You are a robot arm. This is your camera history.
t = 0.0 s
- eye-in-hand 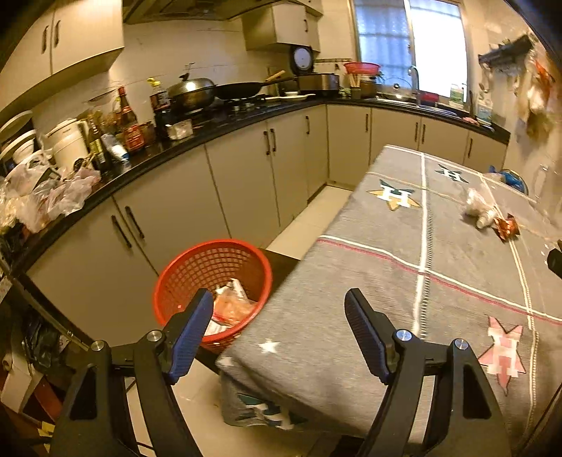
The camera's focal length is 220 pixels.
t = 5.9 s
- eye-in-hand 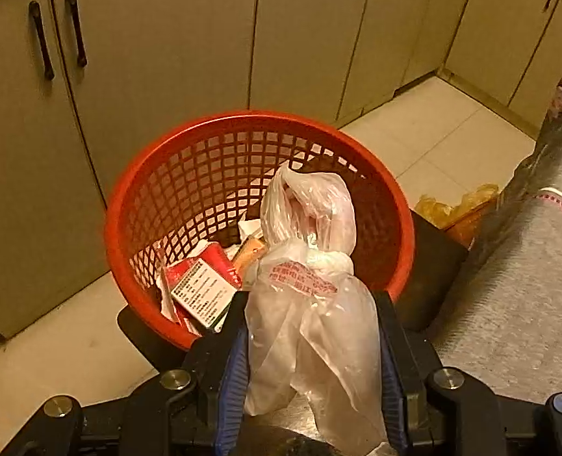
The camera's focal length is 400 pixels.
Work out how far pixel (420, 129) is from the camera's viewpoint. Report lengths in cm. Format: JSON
{"estimate_cm": 141.4}
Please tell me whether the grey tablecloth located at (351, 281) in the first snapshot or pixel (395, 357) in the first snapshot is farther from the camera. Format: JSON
{"estimate": "grey tablecloth located at (351, 281) in the first snapshot"}
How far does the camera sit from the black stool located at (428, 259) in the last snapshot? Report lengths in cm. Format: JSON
{"estimate_cm": 46.5}
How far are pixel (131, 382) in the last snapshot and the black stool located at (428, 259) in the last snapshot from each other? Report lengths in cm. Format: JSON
{"estimate_cm": 68.4}
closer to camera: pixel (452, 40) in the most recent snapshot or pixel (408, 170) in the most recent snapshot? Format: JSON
{"estimate": "pixel (408, 170) in the most recent snapshot"}
